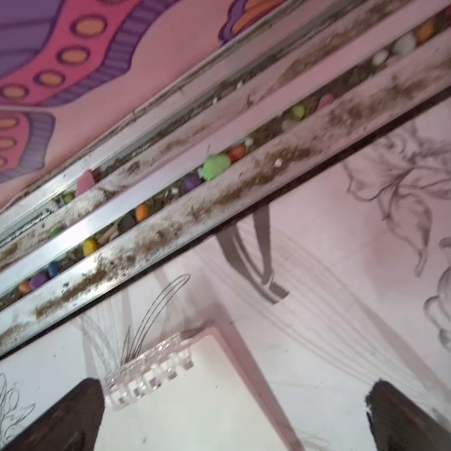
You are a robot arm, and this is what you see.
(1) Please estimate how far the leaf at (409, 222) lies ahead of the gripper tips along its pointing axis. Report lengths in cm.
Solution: 4.7 centimeters
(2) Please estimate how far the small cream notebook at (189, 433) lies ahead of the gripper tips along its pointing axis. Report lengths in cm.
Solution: 1.6 centimeters
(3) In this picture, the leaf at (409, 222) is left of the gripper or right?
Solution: right
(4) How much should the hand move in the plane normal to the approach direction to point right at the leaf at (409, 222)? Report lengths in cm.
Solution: right 7.5 centimeters, then up 4.1 centimeters
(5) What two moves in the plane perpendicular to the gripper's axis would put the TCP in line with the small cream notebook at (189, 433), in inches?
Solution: left 0.9 inches, then down 1.9 inches
